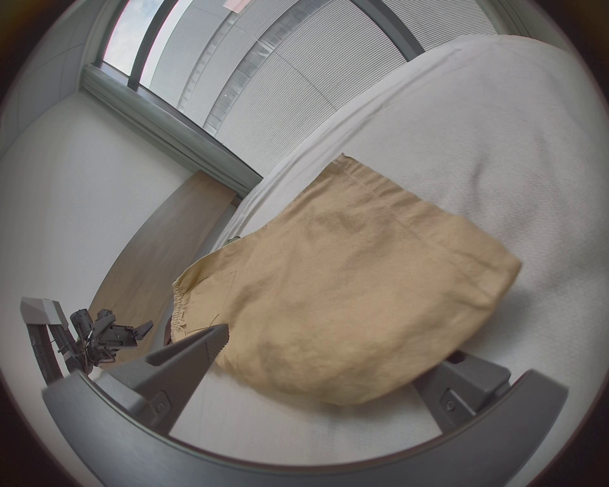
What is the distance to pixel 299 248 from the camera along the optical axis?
0.497 ft

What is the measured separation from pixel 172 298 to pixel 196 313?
29.91 inches

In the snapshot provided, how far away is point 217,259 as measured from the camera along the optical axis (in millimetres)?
295

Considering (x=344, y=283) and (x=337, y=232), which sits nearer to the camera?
(x=344, y=283)

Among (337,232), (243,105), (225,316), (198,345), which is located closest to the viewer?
(198,345)

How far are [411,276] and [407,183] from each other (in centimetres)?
9.0

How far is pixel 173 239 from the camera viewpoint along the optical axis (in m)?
0.856

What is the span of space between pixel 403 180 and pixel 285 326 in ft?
0.491

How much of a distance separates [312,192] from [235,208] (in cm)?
124.1

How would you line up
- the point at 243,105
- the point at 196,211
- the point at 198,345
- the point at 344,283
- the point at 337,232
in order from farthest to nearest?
the point at 196,211 > the point at 243,105 > the point at 337,232 > the point at 344,283 > the point at 198,345

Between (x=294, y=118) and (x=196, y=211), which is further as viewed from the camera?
(x=196, y=211)

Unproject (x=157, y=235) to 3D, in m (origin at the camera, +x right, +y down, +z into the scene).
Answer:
(-0.889, -0.057, 0.797)

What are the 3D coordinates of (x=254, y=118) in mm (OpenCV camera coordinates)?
(-326, -838, 902)

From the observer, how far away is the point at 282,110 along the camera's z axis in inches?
34.13

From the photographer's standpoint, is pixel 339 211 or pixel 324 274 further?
pixel 339 211

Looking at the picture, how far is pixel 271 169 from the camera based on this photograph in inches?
46.85

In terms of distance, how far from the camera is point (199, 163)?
3.559 ft

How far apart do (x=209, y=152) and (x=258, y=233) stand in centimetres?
119.2

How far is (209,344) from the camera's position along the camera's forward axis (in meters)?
0.068

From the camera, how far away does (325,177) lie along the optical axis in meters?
0.224

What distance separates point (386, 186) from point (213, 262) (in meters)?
0.312

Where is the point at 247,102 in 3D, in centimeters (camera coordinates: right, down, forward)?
(-35.9, -91.0, 82.2)

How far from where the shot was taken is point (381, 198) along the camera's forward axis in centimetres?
12.4
